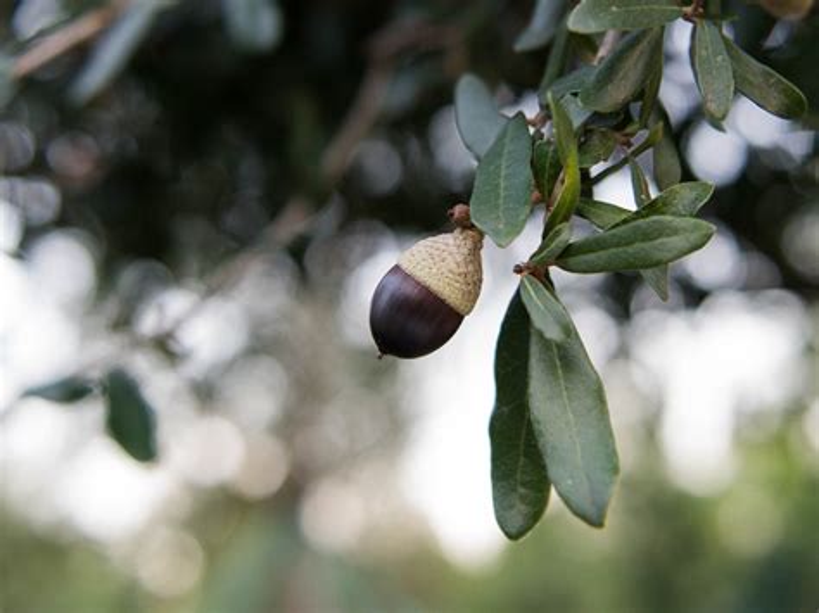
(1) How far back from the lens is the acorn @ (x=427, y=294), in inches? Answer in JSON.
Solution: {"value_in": 8.7}
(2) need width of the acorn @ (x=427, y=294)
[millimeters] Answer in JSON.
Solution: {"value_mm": 12}
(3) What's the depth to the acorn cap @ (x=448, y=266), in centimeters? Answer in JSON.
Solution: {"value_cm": 22.3}
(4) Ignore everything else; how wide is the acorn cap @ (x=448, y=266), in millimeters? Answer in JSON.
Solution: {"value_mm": 11}
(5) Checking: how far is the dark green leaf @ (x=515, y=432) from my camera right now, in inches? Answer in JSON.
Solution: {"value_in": 8.9}
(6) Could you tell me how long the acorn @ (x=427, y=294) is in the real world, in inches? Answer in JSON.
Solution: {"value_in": 0.9}
